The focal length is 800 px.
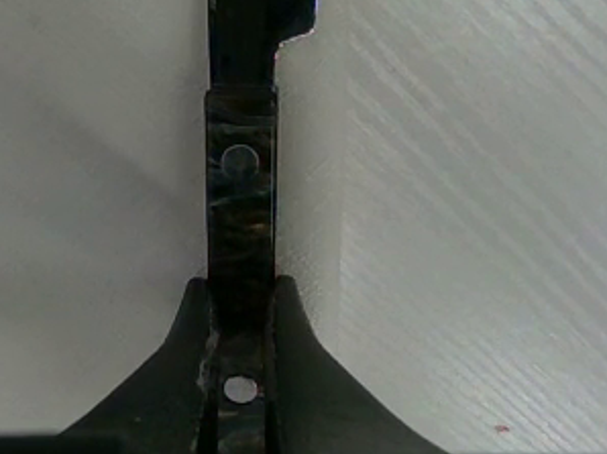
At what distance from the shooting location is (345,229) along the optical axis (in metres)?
0.158

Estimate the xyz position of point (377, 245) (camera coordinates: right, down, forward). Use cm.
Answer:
(1.5, 0.4, 16.2)

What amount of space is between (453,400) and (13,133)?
0.112 metres

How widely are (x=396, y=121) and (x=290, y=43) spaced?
0.026m

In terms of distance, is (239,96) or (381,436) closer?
(381,436)

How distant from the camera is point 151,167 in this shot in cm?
14.5

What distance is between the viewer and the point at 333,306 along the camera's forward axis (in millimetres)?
167

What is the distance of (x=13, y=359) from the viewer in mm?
158

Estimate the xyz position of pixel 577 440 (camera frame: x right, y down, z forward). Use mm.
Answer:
(66, 51, 198)

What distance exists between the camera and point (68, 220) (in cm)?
14.7

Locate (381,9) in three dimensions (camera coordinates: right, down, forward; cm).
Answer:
(1.4, -3.8, 14.0)

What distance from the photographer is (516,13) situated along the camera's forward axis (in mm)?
145

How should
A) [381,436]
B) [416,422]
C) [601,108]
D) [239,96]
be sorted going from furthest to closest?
[416,422], [601,108], [239,96], [381,436]

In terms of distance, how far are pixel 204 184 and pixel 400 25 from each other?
0.046 meters

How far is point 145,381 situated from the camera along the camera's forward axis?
9.6 centimetres

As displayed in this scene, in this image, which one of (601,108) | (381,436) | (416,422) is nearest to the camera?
(381,436)

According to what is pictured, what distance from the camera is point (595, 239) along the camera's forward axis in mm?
171

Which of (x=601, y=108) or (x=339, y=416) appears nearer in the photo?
(x=339, y=416)

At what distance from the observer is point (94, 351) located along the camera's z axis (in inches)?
6.33

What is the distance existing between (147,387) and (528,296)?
10.5cm

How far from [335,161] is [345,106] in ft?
0.036

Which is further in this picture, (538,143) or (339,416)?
(538,143)
